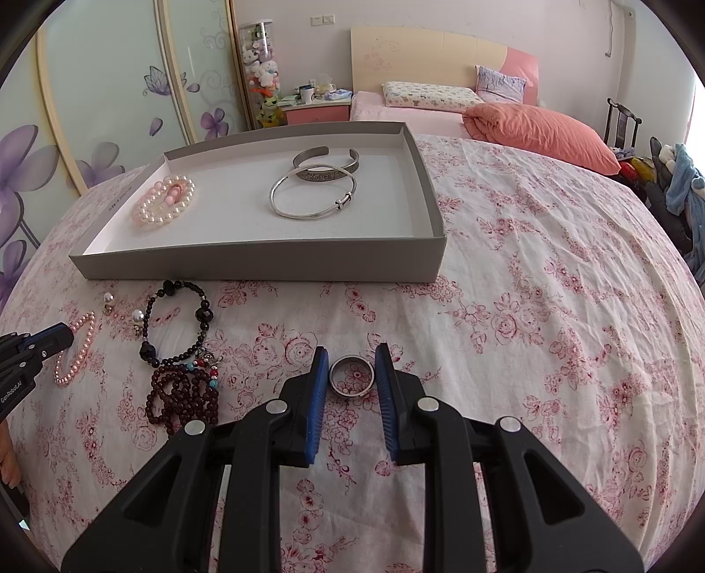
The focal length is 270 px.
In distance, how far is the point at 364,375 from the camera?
0.122 m

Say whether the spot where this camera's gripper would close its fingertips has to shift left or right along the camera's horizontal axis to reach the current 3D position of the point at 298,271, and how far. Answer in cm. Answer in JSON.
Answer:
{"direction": "left", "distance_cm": 3.1}

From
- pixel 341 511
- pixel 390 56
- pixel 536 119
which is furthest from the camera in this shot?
pixel 390 56

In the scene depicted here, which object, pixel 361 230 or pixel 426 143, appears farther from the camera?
pixel 426 143

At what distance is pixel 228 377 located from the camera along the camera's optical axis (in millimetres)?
123

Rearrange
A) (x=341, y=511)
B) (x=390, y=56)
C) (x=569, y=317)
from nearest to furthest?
(x=341, y=511)
(x=569, y=317)
(x=390, y=56)

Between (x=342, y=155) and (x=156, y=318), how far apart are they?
0.232m

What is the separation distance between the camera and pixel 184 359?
128 millimetres

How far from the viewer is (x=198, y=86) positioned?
1106mm

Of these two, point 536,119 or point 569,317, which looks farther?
point 536,119

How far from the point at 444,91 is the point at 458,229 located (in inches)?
70.14

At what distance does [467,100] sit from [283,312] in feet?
5.879

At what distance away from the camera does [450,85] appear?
1.510 meters

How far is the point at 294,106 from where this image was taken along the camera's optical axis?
4.998ft

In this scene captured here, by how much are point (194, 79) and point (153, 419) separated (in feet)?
5.902

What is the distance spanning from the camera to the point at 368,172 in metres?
0.240

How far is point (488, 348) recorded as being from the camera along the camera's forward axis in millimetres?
126

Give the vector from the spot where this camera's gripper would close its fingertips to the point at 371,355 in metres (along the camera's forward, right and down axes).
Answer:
(0.000, 0.009, -0.003)

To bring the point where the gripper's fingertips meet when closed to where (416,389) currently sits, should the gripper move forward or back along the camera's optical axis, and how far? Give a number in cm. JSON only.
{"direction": "back", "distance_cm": 4.1}

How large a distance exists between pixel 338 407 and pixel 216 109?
1.983 meters

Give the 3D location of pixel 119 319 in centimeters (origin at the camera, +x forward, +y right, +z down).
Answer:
(14.8, -17.5, 2.5)

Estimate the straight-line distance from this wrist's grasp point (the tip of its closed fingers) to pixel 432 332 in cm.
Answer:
4.3

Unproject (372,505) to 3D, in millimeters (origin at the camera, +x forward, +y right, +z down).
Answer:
(84, 9, 89)

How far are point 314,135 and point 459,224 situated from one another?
193 millimetres

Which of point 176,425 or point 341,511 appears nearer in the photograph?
point 341,511

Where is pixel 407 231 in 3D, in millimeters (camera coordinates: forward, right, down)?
(183, 39, -38)

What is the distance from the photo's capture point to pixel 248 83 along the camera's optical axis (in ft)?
4.872
